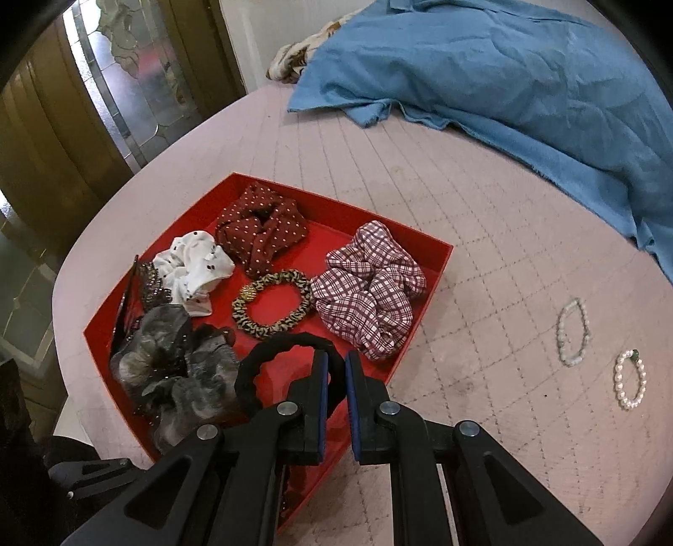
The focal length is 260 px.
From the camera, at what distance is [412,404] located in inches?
5.87

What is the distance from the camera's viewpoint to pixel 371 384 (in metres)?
0.095

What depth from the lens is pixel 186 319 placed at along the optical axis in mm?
145

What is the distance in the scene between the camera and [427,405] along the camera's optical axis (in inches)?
5.80

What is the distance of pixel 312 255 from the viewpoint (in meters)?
0.216

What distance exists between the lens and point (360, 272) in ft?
0.548

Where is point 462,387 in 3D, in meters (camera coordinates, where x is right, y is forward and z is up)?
(0.088, 0.150, -0.065)

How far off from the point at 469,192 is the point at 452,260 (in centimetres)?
11.0

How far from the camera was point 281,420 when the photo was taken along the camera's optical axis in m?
0.073

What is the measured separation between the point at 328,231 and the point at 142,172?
0.514m

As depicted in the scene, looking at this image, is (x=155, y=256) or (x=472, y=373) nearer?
(x=472, y=373)

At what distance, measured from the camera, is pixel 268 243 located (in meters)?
0.198

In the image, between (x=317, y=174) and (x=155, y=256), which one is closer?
(x=155, y=256)

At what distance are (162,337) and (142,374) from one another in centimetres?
3.1

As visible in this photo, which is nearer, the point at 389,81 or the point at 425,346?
the point at 425,346

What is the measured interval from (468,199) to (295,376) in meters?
0.247

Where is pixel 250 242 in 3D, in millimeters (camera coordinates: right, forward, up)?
(-65, 196, 38)

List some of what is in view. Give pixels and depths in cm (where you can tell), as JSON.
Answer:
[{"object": "leopard-print band", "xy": [274, 304]}, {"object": "patterned cloth", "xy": [294, 63]}, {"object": "glass door", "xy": [125, 75]}, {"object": "grey scrunchie", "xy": [176, 370], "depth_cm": 13.7}, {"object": "blue shirt", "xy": [525, 71]}, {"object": "black wavy hair band", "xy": [261, 373]}]
